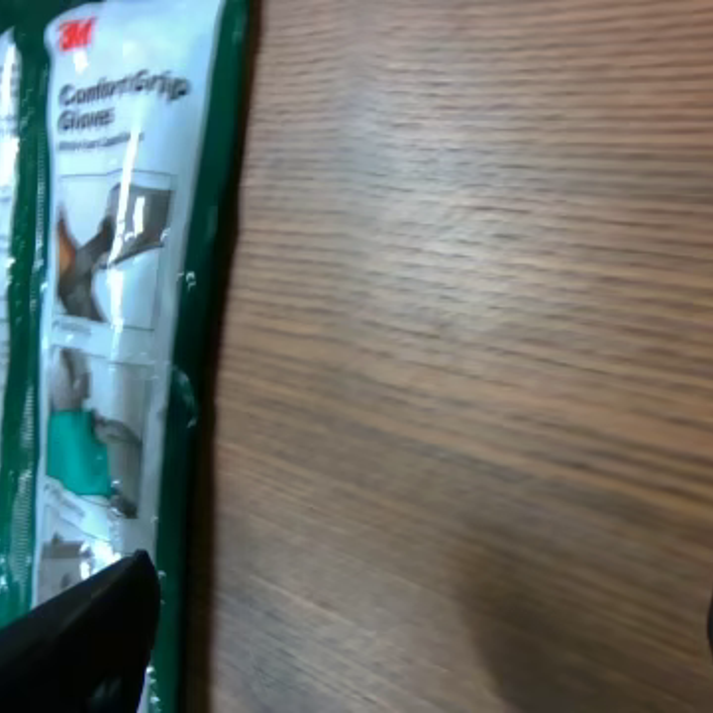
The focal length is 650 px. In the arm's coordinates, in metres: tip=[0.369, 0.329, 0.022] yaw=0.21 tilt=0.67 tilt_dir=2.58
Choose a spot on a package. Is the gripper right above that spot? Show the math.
Package: at (98, 86)
Spot straight below the gripper: (516, 540)
Gap right in the picture: about -0.112 m
Gap up in the picture: about 0.106 m
Picture right, in the arm's axes = (cos(yaw), sin(yaw)) = (cos(0.21), sin(0.21)) = (0.978, 0.208)
Picture up, in the arm's axes = (-sin(yaw), cos(yaw)) = (-0.208, 0.978)
Move = gap right * picture right + gap up * picture up = -0.112 * (0.978, 0.208) + 0.106 * (-0.208, 0.978) = (-0.132, 0.080) m
Goal = tip + move = (0.369, 0.329) + (-0.132, 0.080) = (0.237, 0.409) m
Length of the move = sqrt((-0.132)^2 + 0.080^2) = 0.154 m
Lined up (within 0.02 m)? 0.154 >= 0.02, so no
